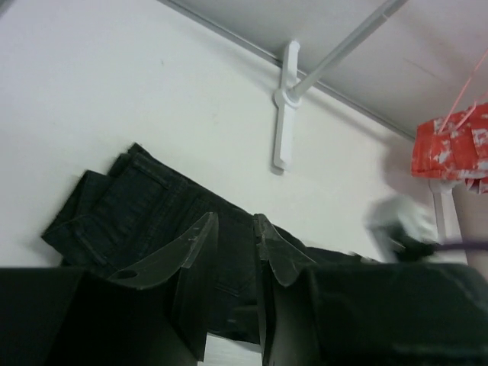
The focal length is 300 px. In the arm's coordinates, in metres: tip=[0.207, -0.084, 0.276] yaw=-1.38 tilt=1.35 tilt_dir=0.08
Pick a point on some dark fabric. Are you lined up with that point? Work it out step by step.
Dark fabric: pixel (119, 215)
Spot straight below the gripper: (144, 286)
Offset right in the image ≈ -0.046 m
Offset up in the image ≈ 0.089 m
Image right, in the arm's axes = (cos(yaw), sin(yaw)) = (cos(-1.38), sin(-1.38)) = (0.190, -0.982)
Image up, in the arm's axes = (-sin(yaw), cos(yaw)) = (0.982, 0.190)
Move = offset right × image right + offset up × image up = -0.046 × (0.190, -0.982) + 0.089 × (0.982, 0.190) = (0.079, 0.062) m
Target = tip + move = (0.207, -0.084) + (0.079, 0.062) = (0.286, -0.022) m
Distance to move = √(0.079² + 0.062²) = 0.100 m
Lined up (within 0.02 m)? 0.100 ≥ 0.02, so no
